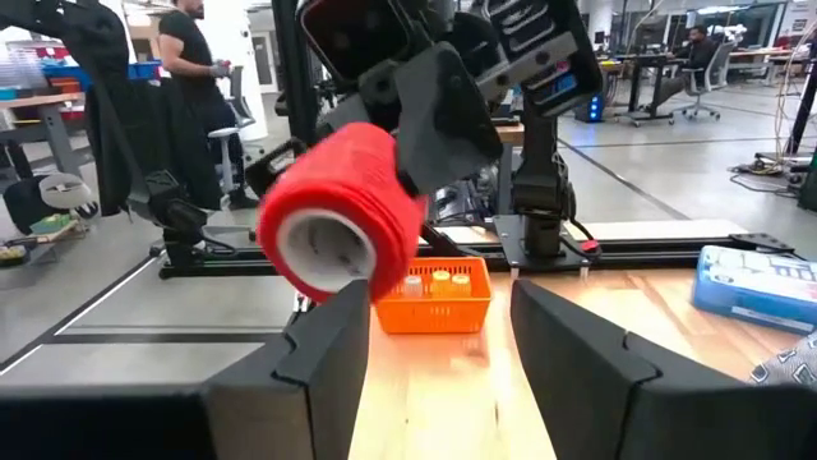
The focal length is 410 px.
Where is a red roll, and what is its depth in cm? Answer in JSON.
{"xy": [341, 217], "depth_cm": 11.8}
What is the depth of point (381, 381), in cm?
45.7
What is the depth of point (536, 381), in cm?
9.0
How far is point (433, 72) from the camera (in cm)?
17.5
